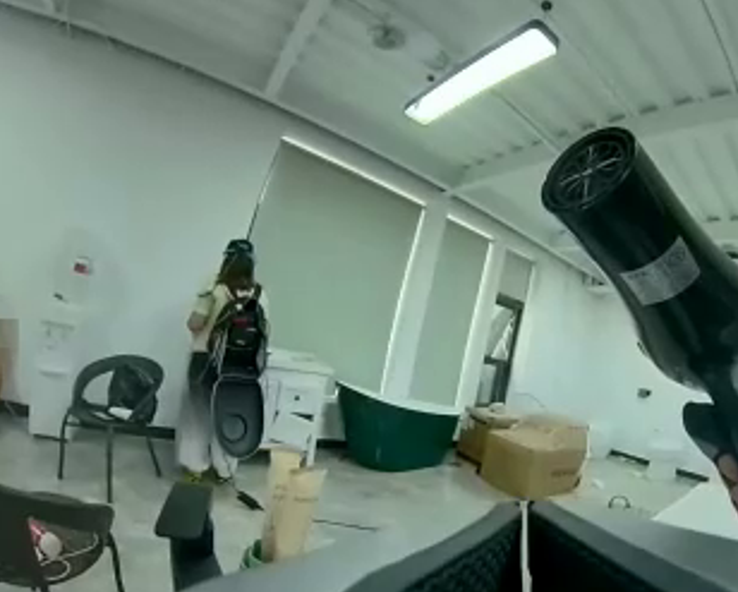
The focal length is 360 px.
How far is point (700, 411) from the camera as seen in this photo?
0.470 feet

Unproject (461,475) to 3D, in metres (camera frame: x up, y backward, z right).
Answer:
(-1.673, -3.062, 0.765)

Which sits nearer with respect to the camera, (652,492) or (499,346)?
(652,492)

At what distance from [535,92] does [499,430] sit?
2922 mm

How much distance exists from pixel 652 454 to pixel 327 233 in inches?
176.33

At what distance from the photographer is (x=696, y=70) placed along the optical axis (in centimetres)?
131.6

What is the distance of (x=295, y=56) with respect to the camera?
244.1cm

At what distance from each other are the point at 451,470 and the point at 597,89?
3.380 meters

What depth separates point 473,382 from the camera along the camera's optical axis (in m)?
4.209

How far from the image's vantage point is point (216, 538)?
1691 millimetres

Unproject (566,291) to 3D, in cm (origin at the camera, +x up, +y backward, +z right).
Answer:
(11.5, -473.4, 282.3)

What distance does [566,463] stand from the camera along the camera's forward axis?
2.675m

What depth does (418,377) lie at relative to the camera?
393.2 centimetres

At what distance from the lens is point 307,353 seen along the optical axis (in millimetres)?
3501

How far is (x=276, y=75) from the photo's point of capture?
269.3 cm

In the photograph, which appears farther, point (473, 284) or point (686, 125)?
point (473, 284)

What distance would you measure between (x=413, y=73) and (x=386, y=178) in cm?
134.4

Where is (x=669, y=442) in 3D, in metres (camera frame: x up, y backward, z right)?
(-1.824, -3.148, 3.550)

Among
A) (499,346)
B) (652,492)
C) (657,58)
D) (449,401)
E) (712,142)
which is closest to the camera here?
(657,58)

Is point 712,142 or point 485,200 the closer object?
point 712,142

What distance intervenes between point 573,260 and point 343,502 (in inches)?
163.67

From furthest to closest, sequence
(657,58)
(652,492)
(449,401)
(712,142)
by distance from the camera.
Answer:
(449,401) > (652,492) > (712,142) > (657,58)

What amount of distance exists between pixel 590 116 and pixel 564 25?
2.671 feet
